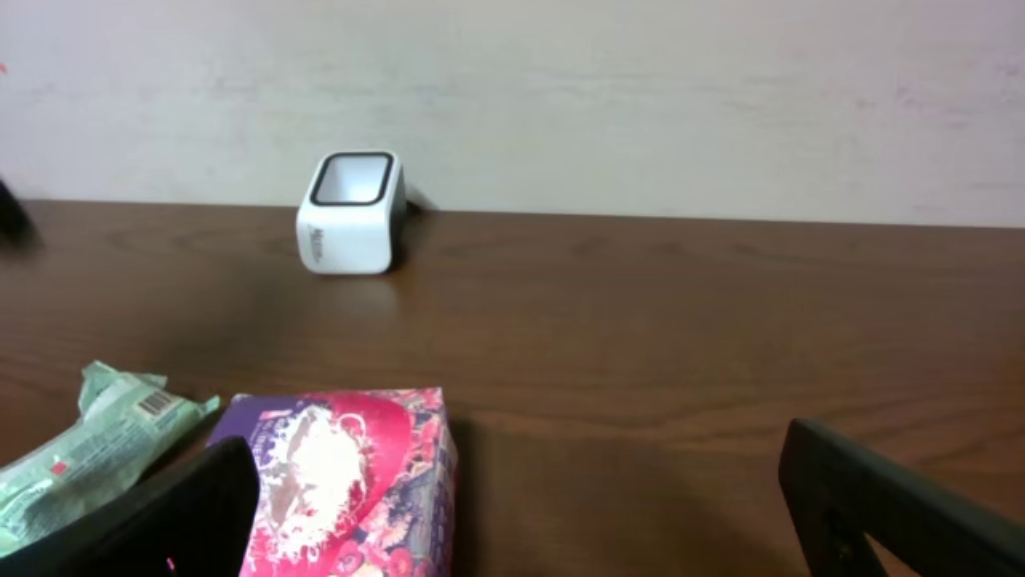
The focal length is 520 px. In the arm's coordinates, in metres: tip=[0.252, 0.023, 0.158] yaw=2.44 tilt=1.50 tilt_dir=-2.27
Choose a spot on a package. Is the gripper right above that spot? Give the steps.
Package: at (354, 449)
Spot straight below the gripper: below the picture
Error right in the picture ≈ -0.074 m
Error up in the picture ≈ 0.108 m
Picture right, in the arm's axes = (cos(yaw), sin(yaw)) = (cos(2.44), sin(2.44)) = (-0.764, 0.645)
Picture up, in the arm's axes = (-sin(yaw), cos(yaw)) = (-0.645, -0.764)
Move = error right × picture right + error up × picture up = -0.074 × (-0.764, 0.645) + 0.108 × (-0.645, -0.764) = (-0.013, -0.130) m
Goal = tip + move = (0.252, 0.023) + (-0.013, -0.130) = (0.239, -0.107) m
Length of the move = √((-0.013)² + (-0.130)²) = 0.131 m
Lined up (within 0.02 m)? 0.131 ≥ 0.02, so no
